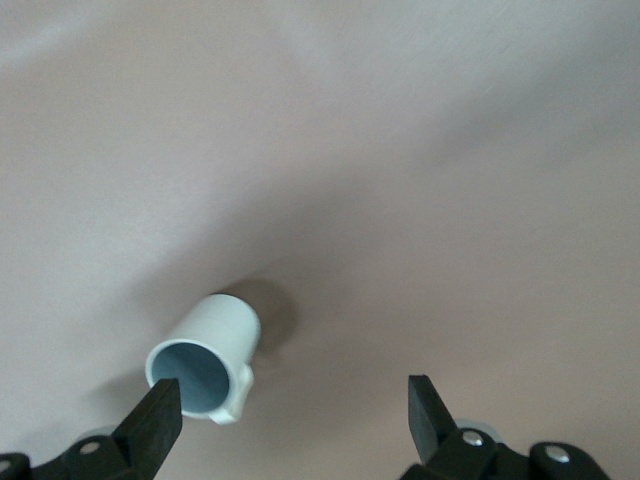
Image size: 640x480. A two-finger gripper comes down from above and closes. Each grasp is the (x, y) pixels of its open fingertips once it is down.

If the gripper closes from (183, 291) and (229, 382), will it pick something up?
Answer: No

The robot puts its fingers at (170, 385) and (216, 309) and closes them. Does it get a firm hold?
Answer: Yes

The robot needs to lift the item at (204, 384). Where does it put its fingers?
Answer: [[160, 331], [256, 390]]

